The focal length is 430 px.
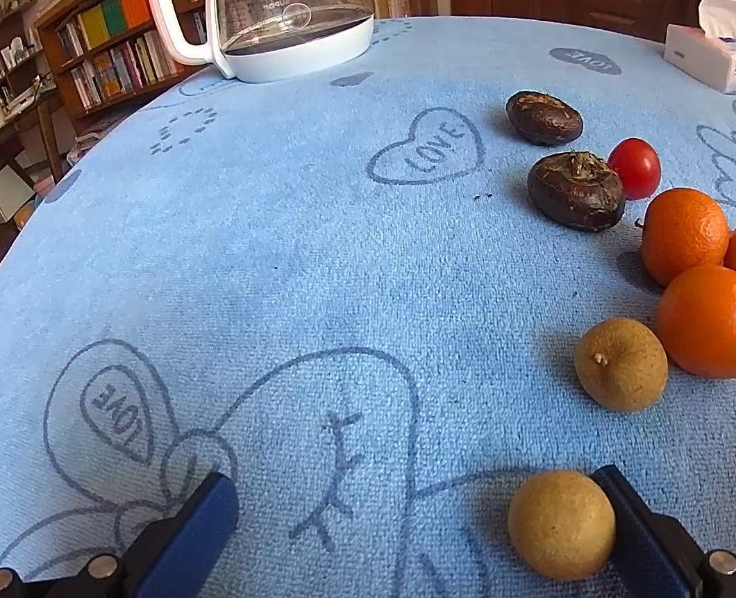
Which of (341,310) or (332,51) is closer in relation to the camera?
(341,310)

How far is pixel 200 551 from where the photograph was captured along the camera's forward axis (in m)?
0.081

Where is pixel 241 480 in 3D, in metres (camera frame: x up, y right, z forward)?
(-0.051, -0.037, 0.111)

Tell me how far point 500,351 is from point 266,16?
0.347 meters

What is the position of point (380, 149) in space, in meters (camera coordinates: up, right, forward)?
(0.080, 0.006, 0.219)

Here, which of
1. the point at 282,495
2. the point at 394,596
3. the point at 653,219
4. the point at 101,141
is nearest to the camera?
the point at 394,596

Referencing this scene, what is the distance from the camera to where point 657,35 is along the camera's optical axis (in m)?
0.917

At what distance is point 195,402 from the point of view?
131 millimetres

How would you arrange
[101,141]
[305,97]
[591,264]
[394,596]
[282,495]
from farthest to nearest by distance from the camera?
[101,141] → [305,97] → [591,264] → [282,495] → [394,596]

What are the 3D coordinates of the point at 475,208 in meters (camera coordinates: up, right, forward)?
(0.040, 0.045, 0.177)

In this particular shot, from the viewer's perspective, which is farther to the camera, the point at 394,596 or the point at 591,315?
the point at 591,315

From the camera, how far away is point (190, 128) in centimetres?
27.8

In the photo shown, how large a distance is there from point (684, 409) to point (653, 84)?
30.9 centimetres

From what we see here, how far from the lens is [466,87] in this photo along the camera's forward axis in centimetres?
26.6

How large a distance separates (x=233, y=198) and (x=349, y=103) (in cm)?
11.1

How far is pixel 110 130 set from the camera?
151.7cm

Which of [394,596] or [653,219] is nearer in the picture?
[394,596]

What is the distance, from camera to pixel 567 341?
12.7 cm

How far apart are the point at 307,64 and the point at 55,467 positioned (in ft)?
1.125

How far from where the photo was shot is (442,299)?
0.480 feet

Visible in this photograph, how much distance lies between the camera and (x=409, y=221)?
0.574 feet

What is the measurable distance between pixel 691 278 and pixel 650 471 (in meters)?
0.060

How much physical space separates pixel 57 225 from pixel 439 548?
28.7 centimetres
